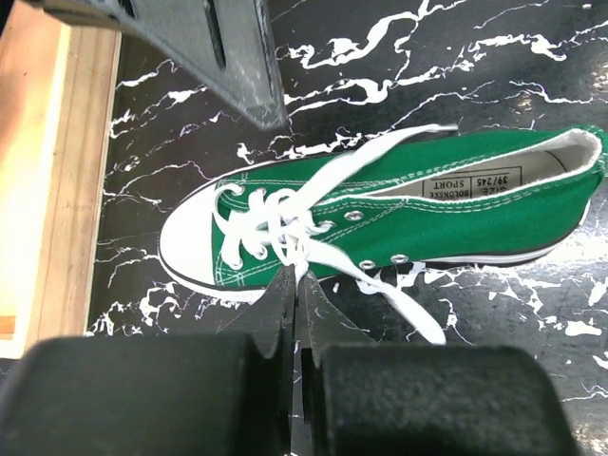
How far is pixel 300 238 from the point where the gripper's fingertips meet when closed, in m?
0.030

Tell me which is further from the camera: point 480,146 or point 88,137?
point 88,137

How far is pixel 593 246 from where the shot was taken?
188 millimetres

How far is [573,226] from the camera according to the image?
167 mm

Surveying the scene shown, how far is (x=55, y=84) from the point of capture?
331 mm

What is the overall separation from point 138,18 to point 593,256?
24.2 cm

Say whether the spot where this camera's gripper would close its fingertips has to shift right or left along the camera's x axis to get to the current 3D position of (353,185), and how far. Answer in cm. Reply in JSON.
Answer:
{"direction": "right", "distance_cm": 2.6}

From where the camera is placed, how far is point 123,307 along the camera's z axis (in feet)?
1.047

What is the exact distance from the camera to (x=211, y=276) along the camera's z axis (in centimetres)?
23.8

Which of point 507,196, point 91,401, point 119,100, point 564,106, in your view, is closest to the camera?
point 91,401

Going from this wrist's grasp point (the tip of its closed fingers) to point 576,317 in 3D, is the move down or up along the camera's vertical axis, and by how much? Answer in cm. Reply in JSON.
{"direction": "down", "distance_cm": 2.4}

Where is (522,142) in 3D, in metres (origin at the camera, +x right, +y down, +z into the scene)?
(0.092, -0.038, 0.155)

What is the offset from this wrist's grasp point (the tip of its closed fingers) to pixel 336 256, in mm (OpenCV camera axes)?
(18, -7, 42)

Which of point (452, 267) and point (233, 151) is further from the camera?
point (233, 151)

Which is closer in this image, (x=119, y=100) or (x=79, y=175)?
(x=79, y=175)

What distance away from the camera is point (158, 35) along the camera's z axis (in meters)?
0.156

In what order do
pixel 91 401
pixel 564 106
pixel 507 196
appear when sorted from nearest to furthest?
pixel 91 401
pixel 507 196
pixel 564 106

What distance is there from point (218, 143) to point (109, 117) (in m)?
0.151

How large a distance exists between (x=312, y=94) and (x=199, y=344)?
0.880 feet

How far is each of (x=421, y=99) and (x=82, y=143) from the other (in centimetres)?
30.4

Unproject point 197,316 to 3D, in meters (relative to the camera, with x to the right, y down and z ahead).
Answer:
(-0.083, 0.066, 0.284)

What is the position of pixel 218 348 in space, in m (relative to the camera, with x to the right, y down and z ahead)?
(-0.008, 0.011, 0.035)

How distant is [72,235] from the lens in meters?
0.330

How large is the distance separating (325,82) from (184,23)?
0.137 metres

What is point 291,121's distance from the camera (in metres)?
0.281

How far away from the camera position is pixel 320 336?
3.18 inches

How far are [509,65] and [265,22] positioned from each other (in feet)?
0.508
